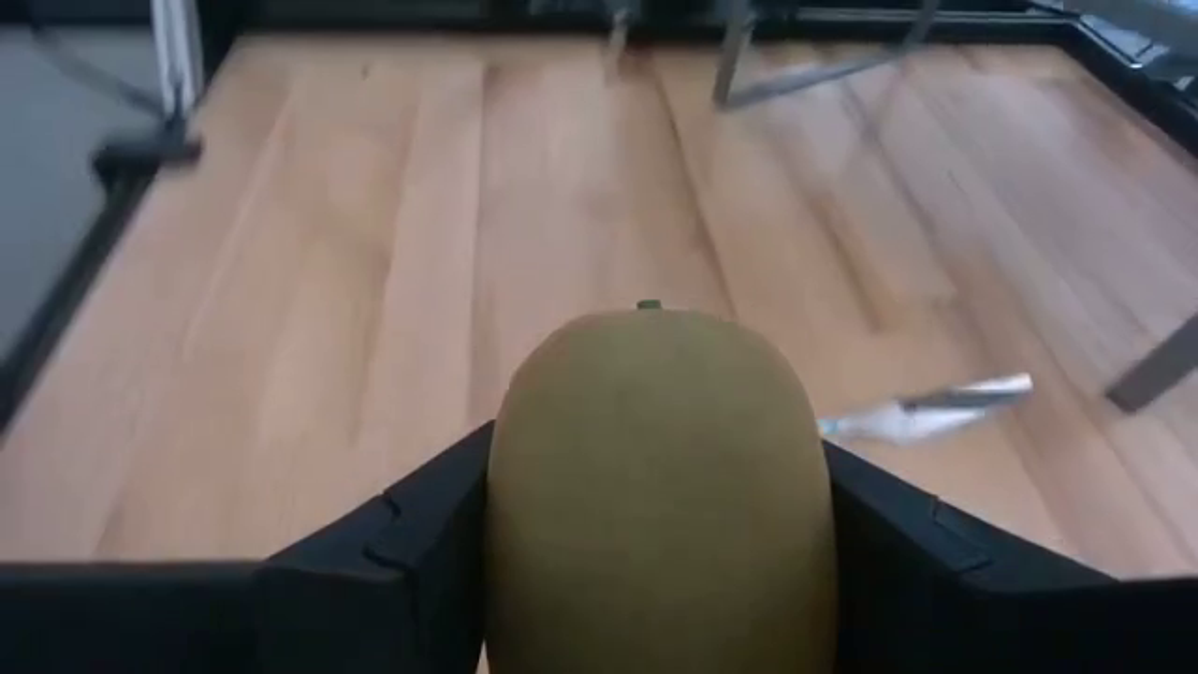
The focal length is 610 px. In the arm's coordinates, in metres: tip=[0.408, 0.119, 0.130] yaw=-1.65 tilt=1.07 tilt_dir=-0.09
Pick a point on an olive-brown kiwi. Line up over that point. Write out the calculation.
Olive-brown kiwi: pixel (659, 489)
Where the gripper would land: (653, 444)
Offset right in the picture ~ -0.003 m
Offset up in the picture ~ -0.022 m
Picture right, in the arm's axes = (cos(yaw), sin(yaw)) = (cos(-1.65), sin(-1.65)) = (-0.079, -0.997)
Picture up, in the arm's axes = (-sin(yaw), cos(yaw)) = (0.997, -0.079)
Move = offset right * picture right + offset up * picture up = -0.003 * (-0.079, -0.997) + (-0.022) * (0.997, -0.079) = (-0.022, 0.005) m
Target = tip + move = (0.408, 0.119) + (-0.022, 0.005) = (0.386, 0.124) m
Distance to move = sqrt((-0.022)**2 + 0.005**2) = 0.023 m
Already lined up (within 0.02 m)? 0.023 >= 0.02, so no
